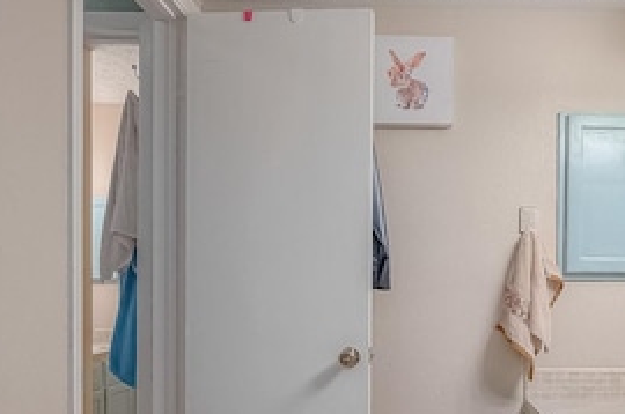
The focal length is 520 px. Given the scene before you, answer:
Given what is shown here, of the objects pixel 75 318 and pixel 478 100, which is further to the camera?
pixel 478 100

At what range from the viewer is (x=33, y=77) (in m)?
1.30

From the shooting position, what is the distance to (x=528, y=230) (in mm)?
1814

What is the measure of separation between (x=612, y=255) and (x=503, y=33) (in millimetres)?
927

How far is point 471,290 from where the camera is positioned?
6.11 feet

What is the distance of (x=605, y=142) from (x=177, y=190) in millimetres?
1549

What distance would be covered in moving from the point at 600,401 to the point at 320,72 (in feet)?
5.02

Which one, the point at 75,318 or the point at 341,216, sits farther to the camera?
the point at 341,216

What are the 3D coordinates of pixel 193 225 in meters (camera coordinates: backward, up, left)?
(-1.94, -0.08, 0.37)

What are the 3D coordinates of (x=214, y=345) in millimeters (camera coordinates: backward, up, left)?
(-1863, -490, 312)

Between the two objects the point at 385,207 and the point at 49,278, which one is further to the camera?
the point at 385,207

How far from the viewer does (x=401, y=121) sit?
1985mm

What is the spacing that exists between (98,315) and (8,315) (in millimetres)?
3007

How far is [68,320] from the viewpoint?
52.2 inches

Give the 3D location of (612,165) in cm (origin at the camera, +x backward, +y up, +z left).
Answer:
(-180, 16, -112)

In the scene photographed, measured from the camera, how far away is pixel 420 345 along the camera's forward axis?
6.15 feet

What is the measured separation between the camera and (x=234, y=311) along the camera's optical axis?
186 cm

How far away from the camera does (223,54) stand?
2.01 m

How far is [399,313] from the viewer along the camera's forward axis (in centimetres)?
191

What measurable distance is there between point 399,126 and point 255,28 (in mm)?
579

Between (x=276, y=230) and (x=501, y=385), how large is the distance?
0.99m
